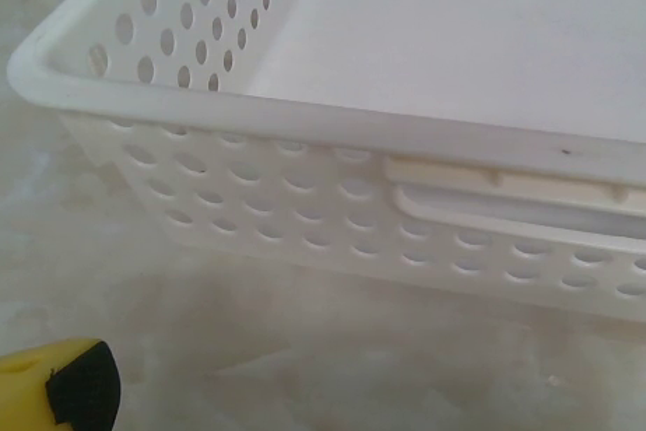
fingertips to the white basket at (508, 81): 52 mm right, 2 mm up, 160 mm forward
